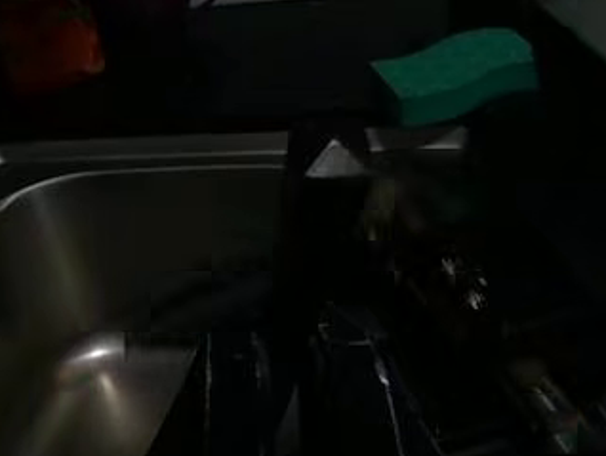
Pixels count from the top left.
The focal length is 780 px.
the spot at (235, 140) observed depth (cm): 52
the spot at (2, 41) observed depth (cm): 57
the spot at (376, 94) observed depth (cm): 57
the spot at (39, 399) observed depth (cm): 53
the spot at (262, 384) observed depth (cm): 9
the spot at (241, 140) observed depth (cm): 52
